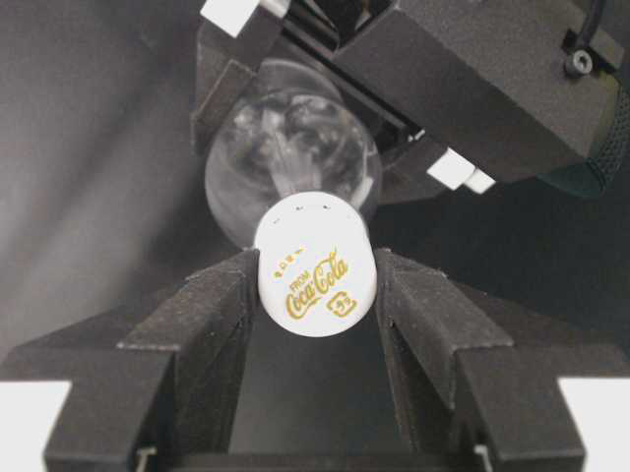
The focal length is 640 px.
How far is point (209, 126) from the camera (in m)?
0.269
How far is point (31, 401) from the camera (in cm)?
7.8
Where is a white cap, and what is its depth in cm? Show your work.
Pixel: (316, 276)
Edge pixels: (310, 192), (322, 336)
Apparent size = √((322 − 310)² + (336 − 192)²) = 144 px
Real size ≈ 3.9 cm
Depth = focal length × real size ÷ apparent size = 640 × 3.9 ÷ 144 = 17.3 cm
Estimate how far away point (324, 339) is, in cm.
39.9
